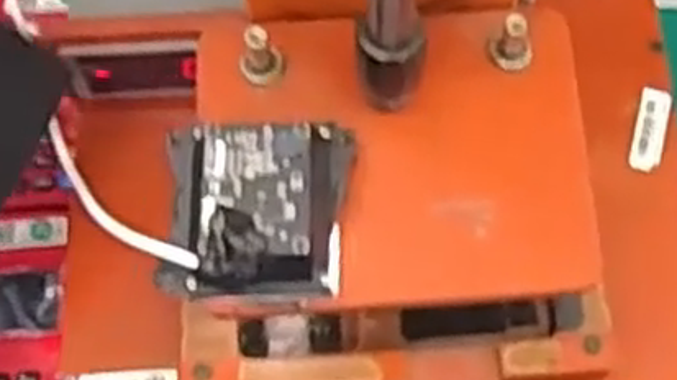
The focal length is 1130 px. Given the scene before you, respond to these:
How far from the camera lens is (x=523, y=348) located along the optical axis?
1.442 feet

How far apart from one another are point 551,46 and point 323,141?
93 millimetres

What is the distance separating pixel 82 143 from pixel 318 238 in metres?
0.17

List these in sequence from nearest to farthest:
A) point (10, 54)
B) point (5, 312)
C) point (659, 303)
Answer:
point (10, 54) < point (659, 303) < point (5, 312)

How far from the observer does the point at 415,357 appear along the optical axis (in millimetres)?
443

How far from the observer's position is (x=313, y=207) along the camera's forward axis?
0.37 m

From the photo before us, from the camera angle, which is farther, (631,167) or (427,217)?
(631,167)

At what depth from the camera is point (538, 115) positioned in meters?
0.40

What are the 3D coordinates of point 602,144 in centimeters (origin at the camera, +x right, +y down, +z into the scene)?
(11.8, -2.0, 49.7)

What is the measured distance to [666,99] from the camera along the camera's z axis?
505 millimetres

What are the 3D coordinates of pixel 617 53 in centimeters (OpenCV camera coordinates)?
(12.9, -6.3, 51.3)

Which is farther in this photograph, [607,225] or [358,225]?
[607,225]

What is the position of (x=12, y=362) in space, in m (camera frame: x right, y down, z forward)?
(-0.143, 0.075, 0.520)

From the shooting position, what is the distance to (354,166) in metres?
0.39

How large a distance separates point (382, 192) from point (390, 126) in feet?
0.08

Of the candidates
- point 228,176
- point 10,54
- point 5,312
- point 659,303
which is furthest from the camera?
point 5,312

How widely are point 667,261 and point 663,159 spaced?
48 mm

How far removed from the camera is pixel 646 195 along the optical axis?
490 millimetres

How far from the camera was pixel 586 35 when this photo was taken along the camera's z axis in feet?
1.69

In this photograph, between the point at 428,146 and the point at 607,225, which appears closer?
the point at 428,146

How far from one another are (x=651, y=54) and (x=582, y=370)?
0.16 meters

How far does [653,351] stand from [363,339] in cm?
12.1

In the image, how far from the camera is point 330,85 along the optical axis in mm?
404
